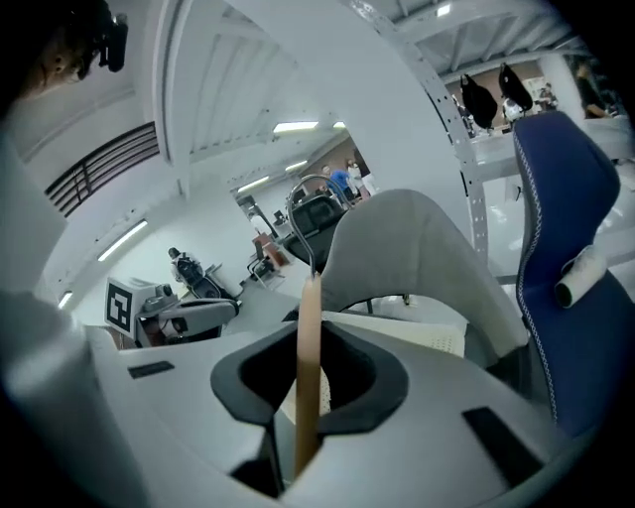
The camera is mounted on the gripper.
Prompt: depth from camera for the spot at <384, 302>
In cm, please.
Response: 124.5

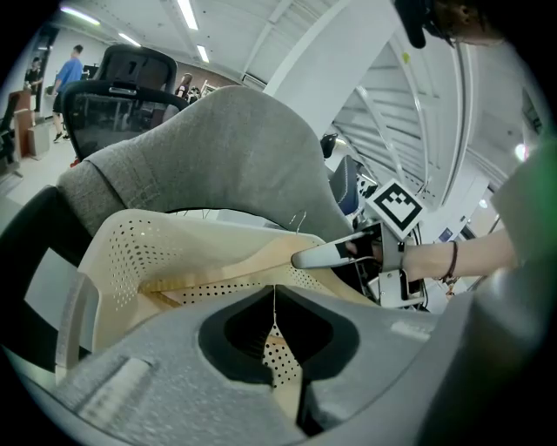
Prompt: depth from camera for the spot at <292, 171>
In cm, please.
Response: 29.5

